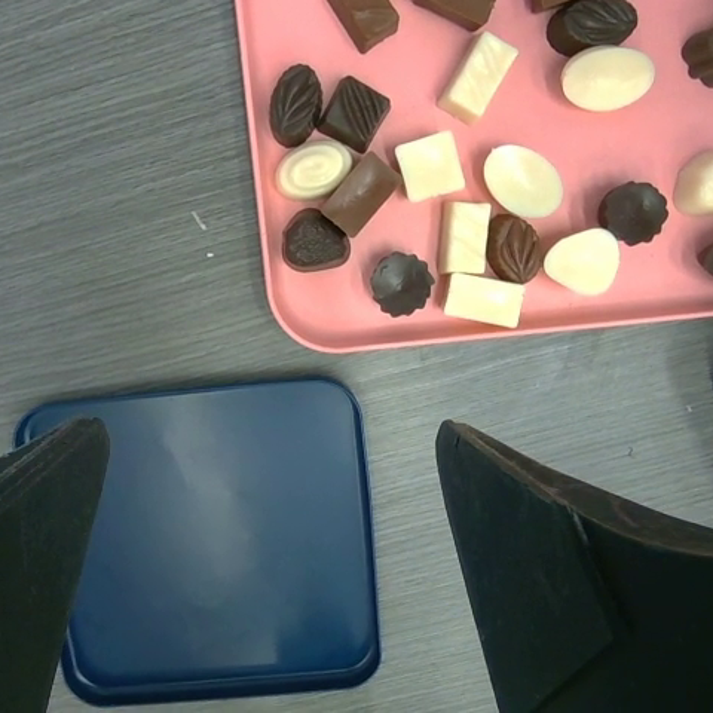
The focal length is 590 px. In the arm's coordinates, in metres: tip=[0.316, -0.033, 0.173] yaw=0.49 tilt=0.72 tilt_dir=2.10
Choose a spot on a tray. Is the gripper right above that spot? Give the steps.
Tray: pixel (643, 141)
Where the gripper would land: (283, 347)
Gap right in the image ≈ 0.172 m
Gap up in the image ≈ 0.102 m
Image right, in the arm's axes = (cos(yaw), sin(yaw)) = (cos(0.49), sin(0.49)) = (0.882, 0.471)
Image up, in the arm's axes = (-sin(yaw), cos(yaw)) = (-0.471, 0.882)
Move = gap right × image right + gap up × image up = 0.172 × (0.882, 0.471) + 0.102 × (-0.471, 0.882) = (0.104, 0.171) m
Target = tip + move = (0.316, -0.033) + (0.104, 0.171) = (0.420, 0.138) m
Distance to move = √(0.104² + 0.171²) = 0.200 m
Lined up (within 0.02 m)? 0.200 ≥ 0.02, so no
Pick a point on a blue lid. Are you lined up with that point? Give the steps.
Blue lid: pixel (228, 580)
Where the gripper would land: (283, 347)
Gap right in the image ≈ -0.032 m
Gap up in the image ≈ -0.134 m
Image right, in the arm's axes = (cos(yaw), sin(yaw)) = (cos(0.49), sin(0.49)) = (0.882, 0.471)
Image up, in the arm's axes = (-sin(yaw), cos(yaw)) = (-0.471, 0.882)
Move = gap right × image right + gap up × image up = -0.032 × (0.882, 0.471) + (-0.134) × (-0.471, 0.882) = (0.035, -0.133) m
Target = tip + move = (0.316, -0.033) + (0.035, -0.133) = (0.351, -0.166) m
Distance to move = √(0.035² + (-0.133)²) = 0.138 m
Lined up (within 0.02 m)? 0.138 ≥ 0.02, so no
